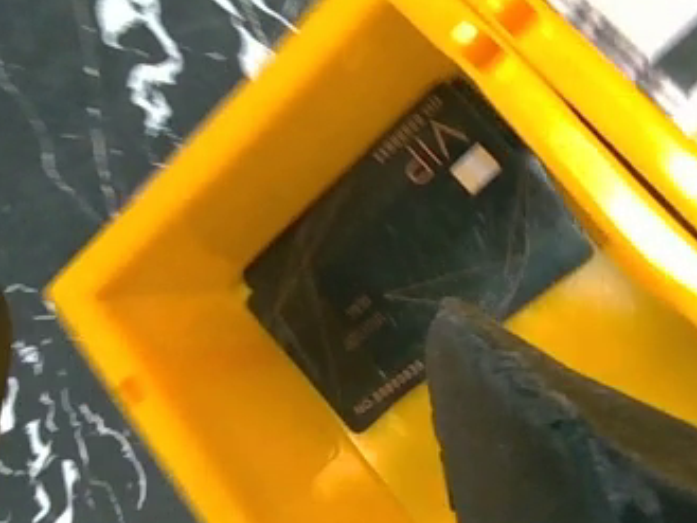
[request] Which one is closer to the lens, the surface at [407, 458] or the surface at [452, 51], in this image?
[reply] the surface at [452, 51]
[request] Estimate, in the real 3D scene, the distance from the surface at [452, 51] to the surface at [657, 327].
[reply] about 10.5 centimetres
[request] Please identify which of the surface at [282, 53] and the surface at [657, 327] is nearest the camera.
[reply] the surface at [282, 53]
[request] Please tell me whether the surface at [162, 496] or the surface at [515, 204] is farther from the camera.
[reply] the surface at [162, 496]
[request] What's the 3D distance the surface at [282, 53] to the surface at [162, 496]?
[reply] about 16.7 centimetres
[request] What's the camera depth reading for the surface at [403, 369]?
[reply] about 27.2 centimetres
[request] Find the real distance, not the image one, between the surface at [515, 204] and the surface at [403, 369].
[reply] about 5.7 centimetres
